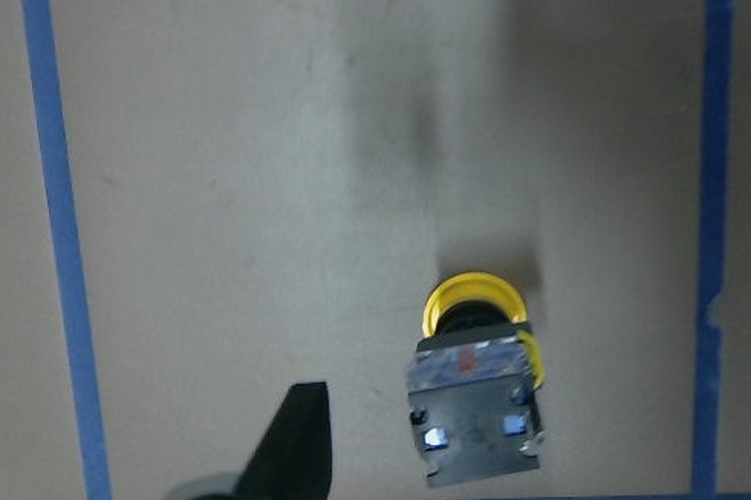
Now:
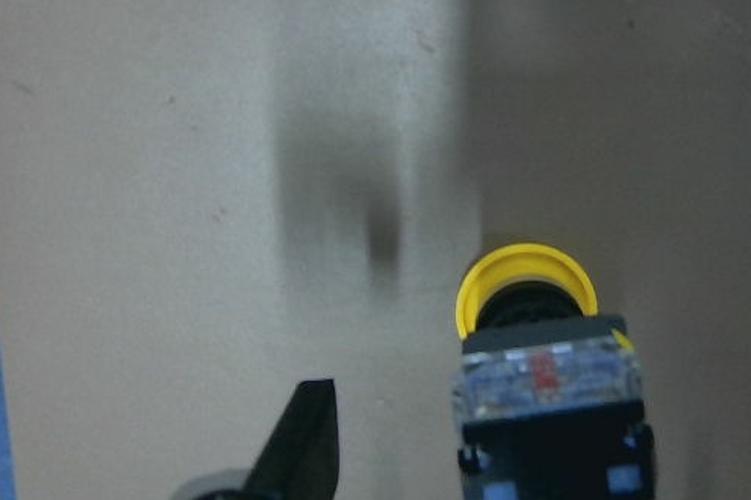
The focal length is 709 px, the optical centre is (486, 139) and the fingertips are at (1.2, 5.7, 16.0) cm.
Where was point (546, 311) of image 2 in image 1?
[480, 320]
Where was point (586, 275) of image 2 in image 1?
[516, 292]
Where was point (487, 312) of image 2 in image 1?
[440, 323]
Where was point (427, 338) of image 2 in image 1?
[402, 343]
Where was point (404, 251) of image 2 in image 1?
[383, 282]
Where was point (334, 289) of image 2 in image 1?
[334, 312]
